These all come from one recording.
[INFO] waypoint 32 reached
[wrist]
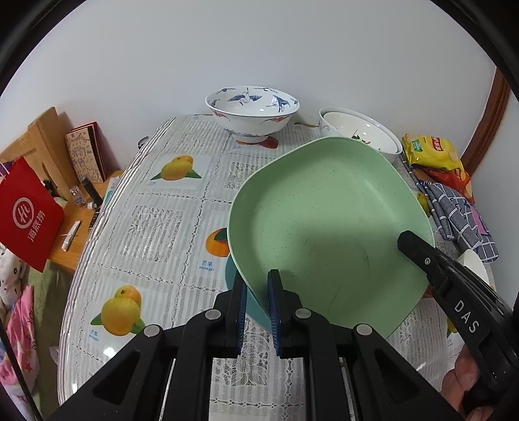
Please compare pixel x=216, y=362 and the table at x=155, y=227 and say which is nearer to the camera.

Pixel x=216, y=362.

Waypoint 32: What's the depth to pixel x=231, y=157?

13 in.

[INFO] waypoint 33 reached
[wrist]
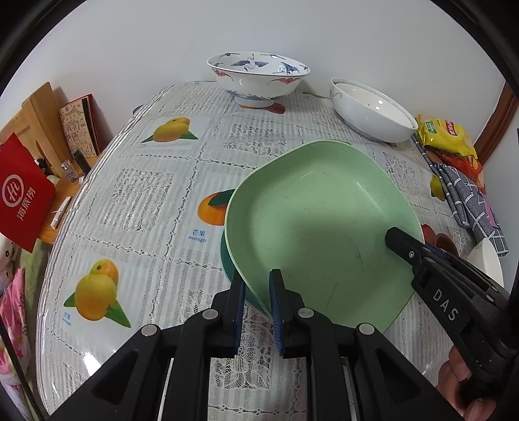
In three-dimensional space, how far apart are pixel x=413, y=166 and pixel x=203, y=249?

15 in.

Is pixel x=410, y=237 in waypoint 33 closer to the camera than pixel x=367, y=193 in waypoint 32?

Yep.

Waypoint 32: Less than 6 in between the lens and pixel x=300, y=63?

Nope.

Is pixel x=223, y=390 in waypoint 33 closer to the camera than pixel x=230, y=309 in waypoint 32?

Nope.

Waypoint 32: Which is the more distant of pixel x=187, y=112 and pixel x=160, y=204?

Pixel x=187, y=112.

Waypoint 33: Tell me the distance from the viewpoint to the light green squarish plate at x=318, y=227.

6 in.

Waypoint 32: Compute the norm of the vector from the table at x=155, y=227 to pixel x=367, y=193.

10 in.

